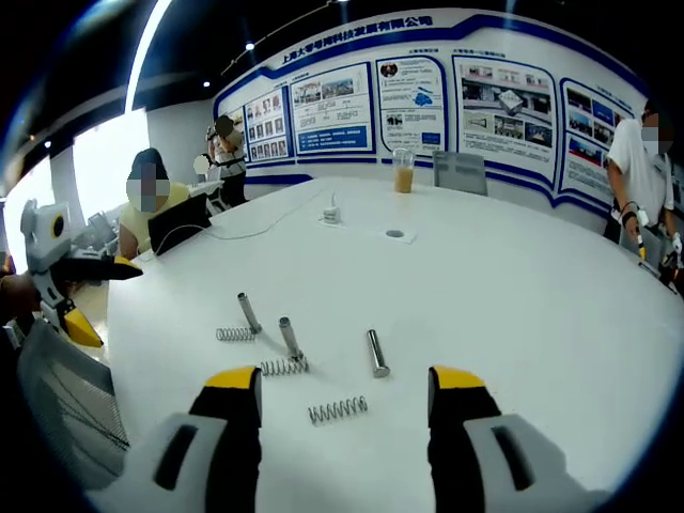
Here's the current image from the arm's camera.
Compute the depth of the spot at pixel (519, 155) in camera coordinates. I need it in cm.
132.1 centimetres

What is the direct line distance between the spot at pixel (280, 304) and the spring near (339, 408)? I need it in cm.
17.9 centimetres

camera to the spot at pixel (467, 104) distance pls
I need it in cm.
136.0 centimetres

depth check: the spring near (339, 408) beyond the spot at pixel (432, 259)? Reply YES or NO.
NO

